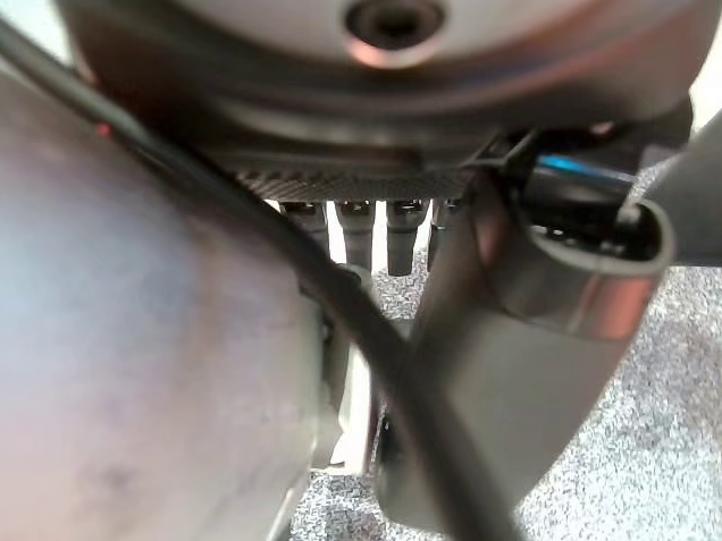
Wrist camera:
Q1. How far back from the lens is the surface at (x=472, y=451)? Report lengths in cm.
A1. The depth is 6.1cm.

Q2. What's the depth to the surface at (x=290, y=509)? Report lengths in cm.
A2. 8.8cm.

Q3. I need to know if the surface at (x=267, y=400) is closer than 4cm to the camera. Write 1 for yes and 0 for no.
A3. 0

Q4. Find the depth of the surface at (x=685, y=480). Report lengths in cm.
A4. 33.9cm, roughly.

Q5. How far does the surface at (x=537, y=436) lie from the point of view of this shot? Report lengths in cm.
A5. 6.2cm.

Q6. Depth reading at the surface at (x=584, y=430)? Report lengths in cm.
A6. 35.6cm.

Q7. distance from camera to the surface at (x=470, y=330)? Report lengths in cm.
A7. About 5.5cm.

